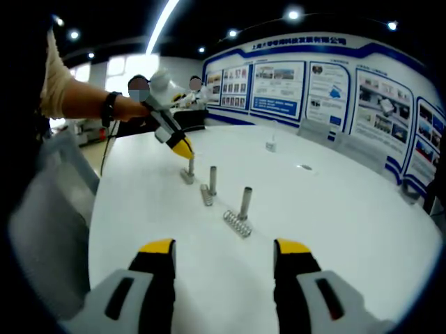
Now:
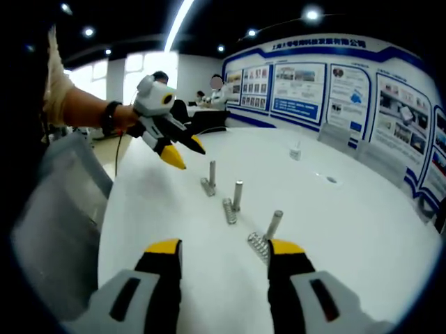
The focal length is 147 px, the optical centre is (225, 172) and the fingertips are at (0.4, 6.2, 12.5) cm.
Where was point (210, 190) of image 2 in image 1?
[189, 179]
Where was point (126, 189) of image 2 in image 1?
[112, 184]
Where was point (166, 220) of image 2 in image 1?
[151, 212]
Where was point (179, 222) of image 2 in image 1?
[163, 212]
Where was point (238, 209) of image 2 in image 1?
[215, 194]
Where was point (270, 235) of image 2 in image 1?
[244, 213]
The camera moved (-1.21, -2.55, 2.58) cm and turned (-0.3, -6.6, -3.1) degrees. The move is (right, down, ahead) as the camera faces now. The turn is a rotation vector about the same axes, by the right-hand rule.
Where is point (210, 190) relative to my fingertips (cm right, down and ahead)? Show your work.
Match in image 1: (189, 179)
Lens distortion: small
Without the rotation = (189, 179) rotated by (0.3, 6.6, 3.1) degrees = (206, 177)
Shift in y = 177 - 190 = -13 px
Pixels from centre = 177 - 172 = 5 px
Depth = (focal length * move down - pixels from centre * move ahead) / shift = (147 * (-2.55) - 5 * 2.58) / (-13) = (-374.85 - 12.9) / (-13) = -387.75 / (-13) = 29.8 cm
Right of the camera = (x - centre x) * depth / focal length = (210 - 225) * 29.8 / 147 = -3.0 cm
Down from the camera = (y - centre y) * depth / focal length = (190 - 172) * 29.8 / 147 = 3.6 cm
Offset = (right, down, depth) - fingertips = (-3.0, 3.6, 29.8) - (0.4, 6.2, 12.5) = (-3.4, -2.6, 17.3) cm
If I closed now, would that point be between the fingertips? no
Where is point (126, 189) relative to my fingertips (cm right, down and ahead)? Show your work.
Match in image 1: (112, 184)
Lens distortion: too large to triangulate
Depth by eye: about 27.1 cm
Right of the camera: about -21.8 cm
Down from the camera: about 3.9 cm
Offset = (right, down, depth) - fingertips = (-21.8, 3.9, 27.1) - (0.4, 6.2, 12.5) = (-22.2, -2.3, 14.6) cm
If I closed now, would that point be between the fingertips? no
